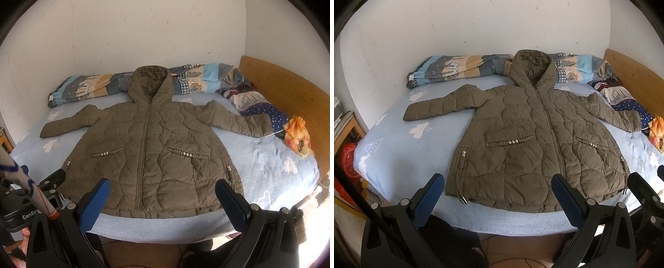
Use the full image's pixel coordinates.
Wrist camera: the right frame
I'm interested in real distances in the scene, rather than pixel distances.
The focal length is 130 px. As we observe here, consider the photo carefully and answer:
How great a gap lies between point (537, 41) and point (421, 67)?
1083 mm

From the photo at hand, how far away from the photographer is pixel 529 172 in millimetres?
275

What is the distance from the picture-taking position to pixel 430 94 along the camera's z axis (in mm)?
672

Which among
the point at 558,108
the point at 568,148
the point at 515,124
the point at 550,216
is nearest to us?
the point at 550,216

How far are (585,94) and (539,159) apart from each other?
2.200 feet

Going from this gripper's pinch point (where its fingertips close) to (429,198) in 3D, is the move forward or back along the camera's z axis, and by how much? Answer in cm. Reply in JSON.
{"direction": "back", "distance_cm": 5.4}

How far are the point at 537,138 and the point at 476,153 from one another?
0.169m

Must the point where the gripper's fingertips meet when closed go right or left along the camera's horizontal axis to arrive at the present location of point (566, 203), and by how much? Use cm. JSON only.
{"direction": "right", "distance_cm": 5.1}

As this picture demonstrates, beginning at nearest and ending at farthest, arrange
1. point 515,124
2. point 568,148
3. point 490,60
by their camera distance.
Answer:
point 568,148 → point 515,124 → point 490,60

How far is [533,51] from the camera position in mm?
608

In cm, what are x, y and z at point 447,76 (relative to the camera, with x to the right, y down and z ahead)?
(-36.3, -43.7, 78.1)

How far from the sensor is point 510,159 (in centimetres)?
30.4

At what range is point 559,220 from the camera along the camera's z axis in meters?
0.226

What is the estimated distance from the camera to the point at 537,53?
0.604 meters

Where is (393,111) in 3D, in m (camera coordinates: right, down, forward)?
(-0.638, -0.160, 0.572)

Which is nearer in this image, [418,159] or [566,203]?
[566,203]

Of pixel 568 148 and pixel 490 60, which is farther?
pixel 490 60

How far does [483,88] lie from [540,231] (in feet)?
2.272

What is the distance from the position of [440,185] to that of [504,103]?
0.419m

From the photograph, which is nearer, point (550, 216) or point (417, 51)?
point (550, 216)

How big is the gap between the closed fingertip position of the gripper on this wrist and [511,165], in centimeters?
16.8

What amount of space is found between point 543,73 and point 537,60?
8.9cm

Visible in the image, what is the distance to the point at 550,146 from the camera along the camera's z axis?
1.045 feet

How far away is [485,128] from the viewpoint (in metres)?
0.379

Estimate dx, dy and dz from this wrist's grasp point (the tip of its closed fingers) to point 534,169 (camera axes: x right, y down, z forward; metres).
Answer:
(0.084, 0.039, 0.147)

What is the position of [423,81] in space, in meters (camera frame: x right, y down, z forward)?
(-0.570, -0.428, 0.786)

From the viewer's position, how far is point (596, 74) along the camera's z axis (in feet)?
2.120
